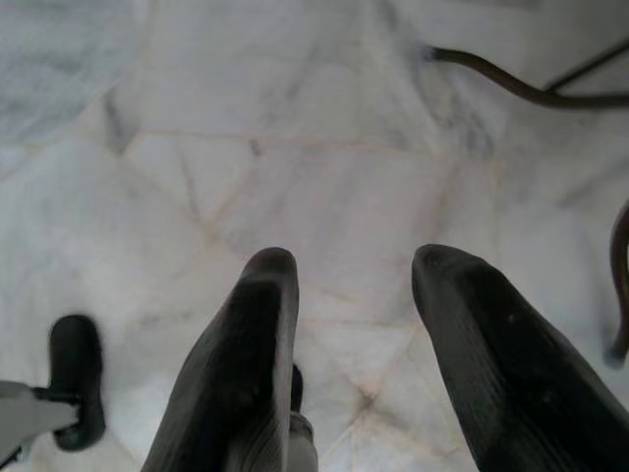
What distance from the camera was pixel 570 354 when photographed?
0.06 meters

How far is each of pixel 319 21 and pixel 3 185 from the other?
61.6 cm

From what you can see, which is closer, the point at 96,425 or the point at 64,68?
the point at 96,425

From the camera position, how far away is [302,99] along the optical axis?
699 millimetres

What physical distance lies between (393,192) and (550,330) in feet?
2.10

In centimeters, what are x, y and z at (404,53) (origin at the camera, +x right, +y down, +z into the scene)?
(17.2, -34.3, 74.6)

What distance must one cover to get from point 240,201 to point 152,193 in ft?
0.47

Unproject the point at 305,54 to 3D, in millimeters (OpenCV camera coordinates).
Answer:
(-16, -329, 719)

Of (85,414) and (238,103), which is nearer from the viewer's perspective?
(85,414)

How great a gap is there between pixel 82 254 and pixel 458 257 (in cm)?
67.9

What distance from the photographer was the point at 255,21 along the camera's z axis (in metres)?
0.73

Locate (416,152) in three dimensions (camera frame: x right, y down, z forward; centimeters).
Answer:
(18.3, -14.5, 70.5)

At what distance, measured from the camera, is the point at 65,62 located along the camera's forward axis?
671mm

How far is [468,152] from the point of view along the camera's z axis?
72.5 centimetres

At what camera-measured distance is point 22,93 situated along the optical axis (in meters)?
0.66

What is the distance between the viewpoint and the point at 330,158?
2.252 ft

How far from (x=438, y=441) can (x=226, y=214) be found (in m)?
0.51

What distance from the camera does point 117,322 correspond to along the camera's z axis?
622 millimetres

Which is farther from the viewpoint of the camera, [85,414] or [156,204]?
[156,204]

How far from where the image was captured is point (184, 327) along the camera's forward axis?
2.064 feet

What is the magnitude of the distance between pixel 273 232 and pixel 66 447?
16.98 inches
